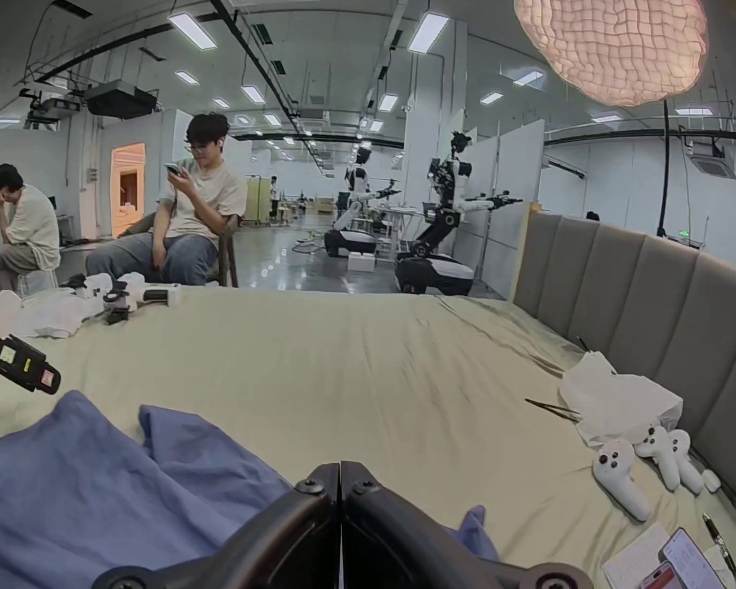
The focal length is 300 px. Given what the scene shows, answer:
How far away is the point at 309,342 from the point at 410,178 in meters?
5.63

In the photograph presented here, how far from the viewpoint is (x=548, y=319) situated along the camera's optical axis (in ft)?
2.82

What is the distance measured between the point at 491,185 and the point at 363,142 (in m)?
4.55

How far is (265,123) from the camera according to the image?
270.01 inches

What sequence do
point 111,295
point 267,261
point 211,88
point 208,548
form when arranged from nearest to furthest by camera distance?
point 208,548, point 111,295, point 267,261, point 211,88

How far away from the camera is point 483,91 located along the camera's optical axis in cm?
605.2

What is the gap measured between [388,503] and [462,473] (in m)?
0.32

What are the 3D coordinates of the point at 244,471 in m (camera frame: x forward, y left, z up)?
(0.279, 0.137, -0.194)

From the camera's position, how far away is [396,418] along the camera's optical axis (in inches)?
16.34

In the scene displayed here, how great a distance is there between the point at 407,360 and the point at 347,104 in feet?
26.64

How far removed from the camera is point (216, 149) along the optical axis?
1.36m

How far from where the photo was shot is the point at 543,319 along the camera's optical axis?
0.88 metres

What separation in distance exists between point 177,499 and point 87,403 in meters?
0.26

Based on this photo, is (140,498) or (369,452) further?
(369,452)

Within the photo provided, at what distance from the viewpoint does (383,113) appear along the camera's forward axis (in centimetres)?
667.9

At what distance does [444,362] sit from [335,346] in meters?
0.23

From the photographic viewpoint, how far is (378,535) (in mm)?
62

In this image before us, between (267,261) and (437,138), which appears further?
(437,138)

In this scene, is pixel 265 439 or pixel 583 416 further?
pixel 583 416

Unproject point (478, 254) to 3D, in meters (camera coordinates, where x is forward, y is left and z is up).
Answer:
(3.553, -1.346, 0.507)

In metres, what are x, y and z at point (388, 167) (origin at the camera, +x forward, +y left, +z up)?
(6.891, -0.512, 3.020)

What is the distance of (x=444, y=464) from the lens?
335 millimetres

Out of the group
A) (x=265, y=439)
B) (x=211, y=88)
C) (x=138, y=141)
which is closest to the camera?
(x=265, y=439)
